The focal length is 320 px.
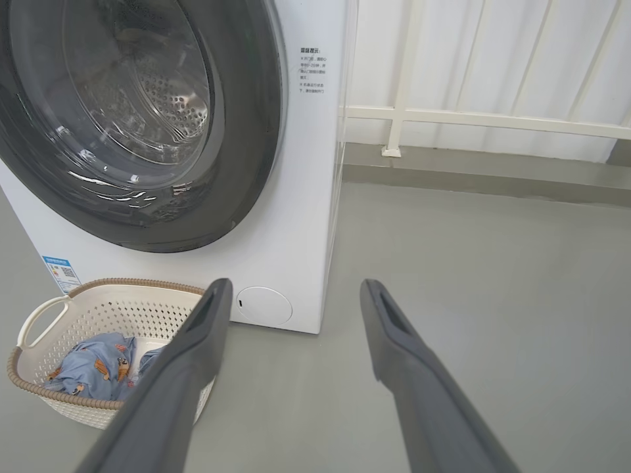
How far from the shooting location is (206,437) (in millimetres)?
459

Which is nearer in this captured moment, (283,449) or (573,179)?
(283,449)

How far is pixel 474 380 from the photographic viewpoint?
568 mm

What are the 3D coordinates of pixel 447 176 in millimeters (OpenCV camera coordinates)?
(441, -202, 1137)

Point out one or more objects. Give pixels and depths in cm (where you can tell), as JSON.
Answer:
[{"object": "basket", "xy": [62, 313]}, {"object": "white railing", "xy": [522, 121], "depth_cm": 109.3}]

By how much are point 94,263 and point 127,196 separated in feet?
0.70

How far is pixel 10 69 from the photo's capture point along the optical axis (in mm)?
380

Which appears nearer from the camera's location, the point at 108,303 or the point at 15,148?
the point at 15,148

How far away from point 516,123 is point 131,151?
3.754 ft

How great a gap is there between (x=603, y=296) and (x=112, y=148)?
1022 mm

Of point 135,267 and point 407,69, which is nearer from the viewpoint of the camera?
point 135,267

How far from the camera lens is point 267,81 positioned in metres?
0.31

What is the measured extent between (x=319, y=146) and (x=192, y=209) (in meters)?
0.19

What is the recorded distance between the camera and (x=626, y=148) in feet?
3.98

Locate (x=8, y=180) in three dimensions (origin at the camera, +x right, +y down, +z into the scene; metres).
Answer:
(-0.510, -0.093, 0.483)

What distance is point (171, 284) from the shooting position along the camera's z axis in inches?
21.19

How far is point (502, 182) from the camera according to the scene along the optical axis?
1.12 metres

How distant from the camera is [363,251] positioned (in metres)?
0.85
